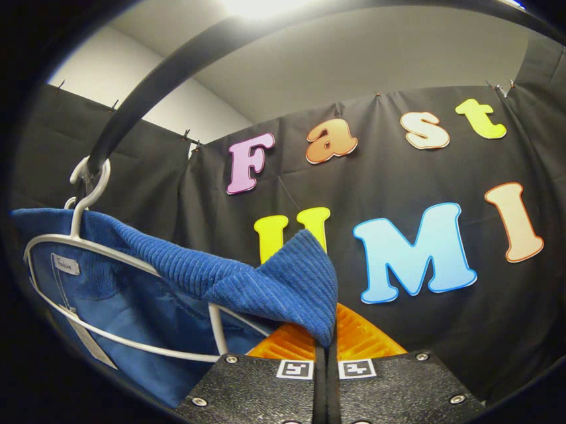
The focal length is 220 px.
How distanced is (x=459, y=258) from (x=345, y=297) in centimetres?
34.0

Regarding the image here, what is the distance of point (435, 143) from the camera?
1.803 feet

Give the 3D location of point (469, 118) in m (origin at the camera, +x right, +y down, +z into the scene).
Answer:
(0.685, -0.417, 0.493)

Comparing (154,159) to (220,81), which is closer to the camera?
(154,159)

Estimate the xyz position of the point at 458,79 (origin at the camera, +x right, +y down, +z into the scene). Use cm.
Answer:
(170.8, -160.9, 118.9)

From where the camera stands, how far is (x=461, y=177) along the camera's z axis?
47.1 centimetres

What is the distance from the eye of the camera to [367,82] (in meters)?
1.70

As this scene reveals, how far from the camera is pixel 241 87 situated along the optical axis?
77.72 inches

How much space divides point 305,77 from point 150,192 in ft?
6.16

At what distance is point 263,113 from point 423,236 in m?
2.56

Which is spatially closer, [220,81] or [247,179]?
[247,179]

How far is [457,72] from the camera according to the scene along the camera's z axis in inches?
43.53

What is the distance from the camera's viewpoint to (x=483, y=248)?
0.37m

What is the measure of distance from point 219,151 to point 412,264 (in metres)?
1.01

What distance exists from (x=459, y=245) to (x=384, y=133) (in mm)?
504

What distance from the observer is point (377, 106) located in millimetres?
697

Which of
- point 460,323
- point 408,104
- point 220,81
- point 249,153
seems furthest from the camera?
point 220,81

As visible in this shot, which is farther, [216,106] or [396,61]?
[216,106]

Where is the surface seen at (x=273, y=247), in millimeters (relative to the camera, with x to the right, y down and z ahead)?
(-35, 139, 738)

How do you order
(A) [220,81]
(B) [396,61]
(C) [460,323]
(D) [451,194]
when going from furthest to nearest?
(A) [220,81] > (B) [396,61] > (D) [451,194] > (C) [460,323]

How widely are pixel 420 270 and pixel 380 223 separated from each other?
192mm

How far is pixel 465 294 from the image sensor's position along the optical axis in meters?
0.35

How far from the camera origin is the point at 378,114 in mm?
676
